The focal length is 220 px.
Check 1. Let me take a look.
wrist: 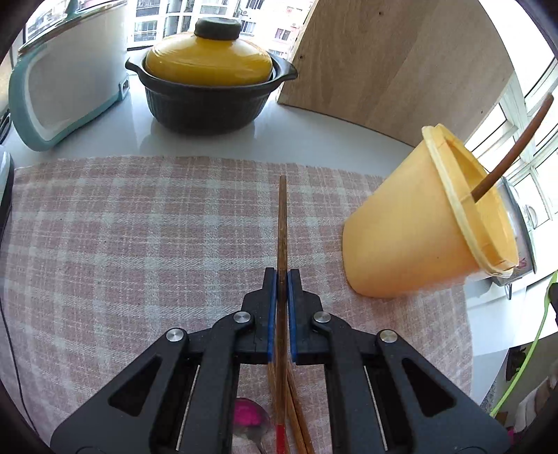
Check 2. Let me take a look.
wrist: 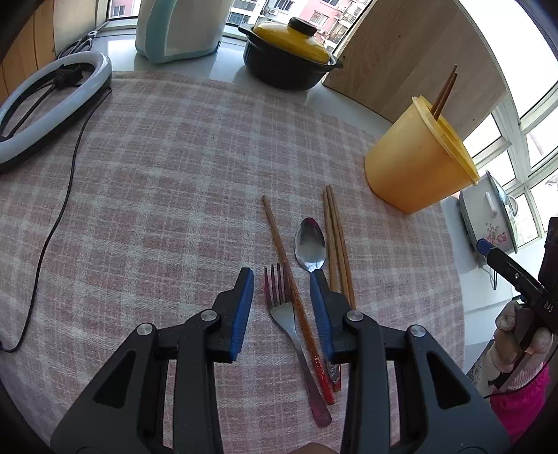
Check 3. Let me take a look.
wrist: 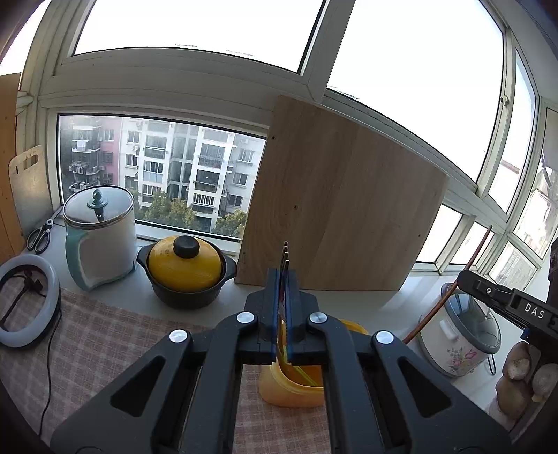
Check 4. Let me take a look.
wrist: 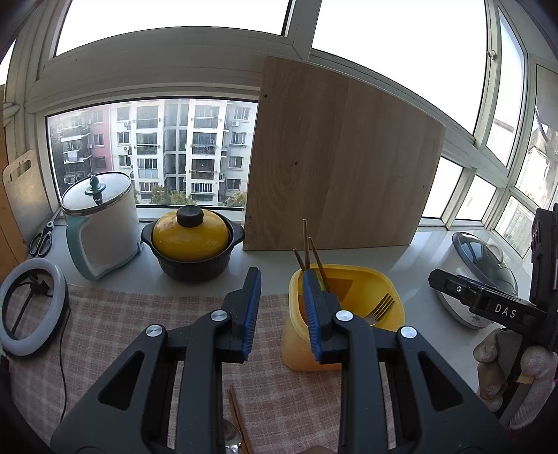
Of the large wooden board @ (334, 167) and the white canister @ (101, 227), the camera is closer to the white canister.
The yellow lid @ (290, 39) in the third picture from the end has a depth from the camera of 0.243 m.
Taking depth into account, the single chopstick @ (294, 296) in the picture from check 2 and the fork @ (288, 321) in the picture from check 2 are 0.024 m apart.
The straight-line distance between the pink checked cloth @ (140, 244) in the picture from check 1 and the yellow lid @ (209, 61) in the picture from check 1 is 0.171 m.
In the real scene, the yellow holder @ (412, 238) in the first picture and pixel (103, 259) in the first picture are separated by 0.231 m, point to point.
